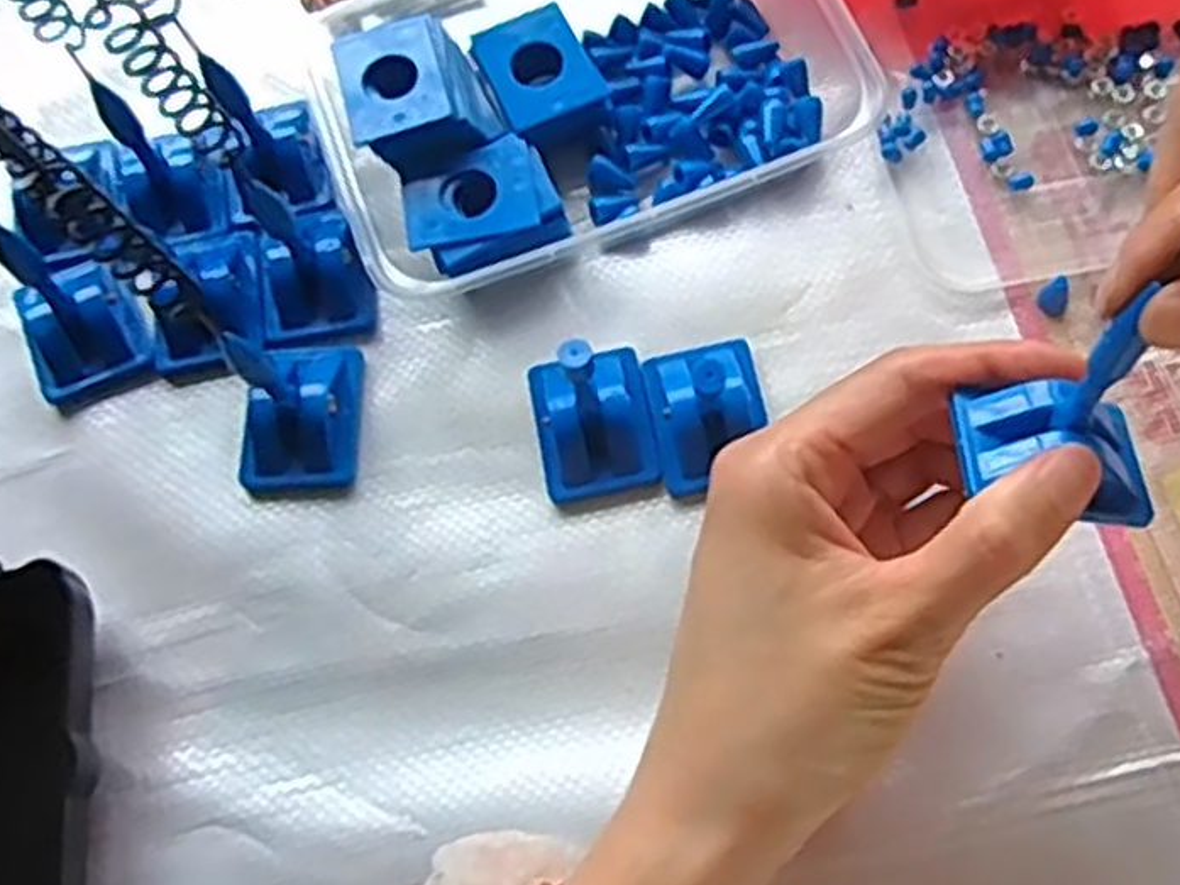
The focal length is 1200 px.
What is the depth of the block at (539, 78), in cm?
39.8
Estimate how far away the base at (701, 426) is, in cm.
35.9
